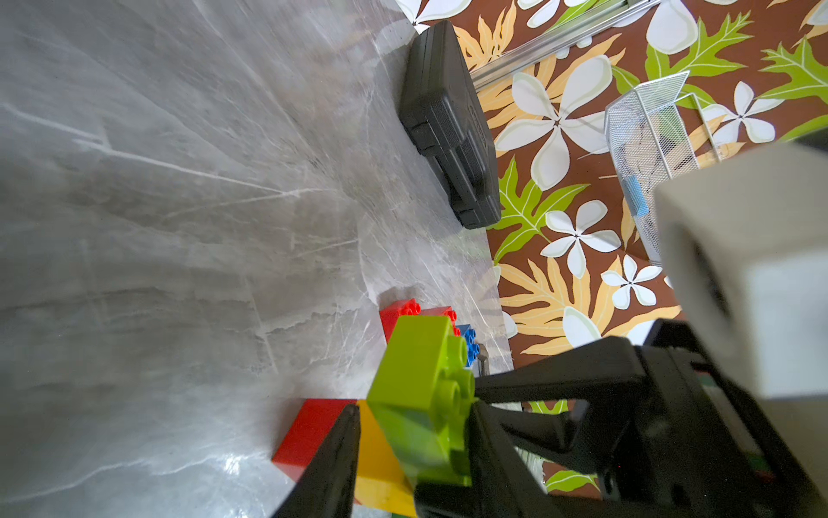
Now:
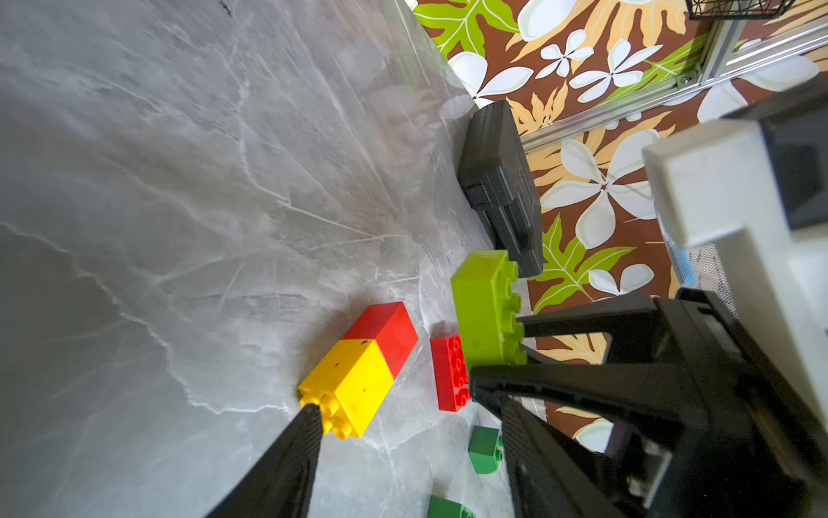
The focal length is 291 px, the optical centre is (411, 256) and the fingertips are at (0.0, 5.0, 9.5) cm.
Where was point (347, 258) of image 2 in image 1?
[239, 225]
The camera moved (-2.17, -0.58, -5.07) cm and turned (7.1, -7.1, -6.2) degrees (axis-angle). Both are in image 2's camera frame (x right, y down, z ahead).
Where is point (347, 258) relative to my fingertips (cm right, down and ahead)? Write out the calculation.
Same point in image 1: (239, 225)
Lens distortion: small
Corrected for the turn = (239, 225) rotated by (-7.1, 7.1, 6.2) degrees = (288, 247)
Disparity in x = 288 - 347 = -59 px
Pixels from centre = 288 - 411 = -123 px
Depth = (focal length * move right - pixels from centre * move ahead) / disparity = (291 * (-2.17) - (-123) * (-5.07)) / (-59) = (-631.47 - 623.61) / (-59) = -1255.08 / (-59) = 21.3 cm
Right of the camera = (x - centre x) * depth / focal length = (347 - 411) * 21.3 / 291 = -4.7 cm
Down from the camera = (y - centre y) * depth / focal length = (258 - 256) * 21.3 / 291 = 0.1 cm
From the fingertips = (right, down, depth) - fingertips = (-4.7, 0.1, 21.3) - (0.0, 5.0, 9.5) = (-4.7, -4.9, 11.8) cm
Would closing now pinch that exact spot? no
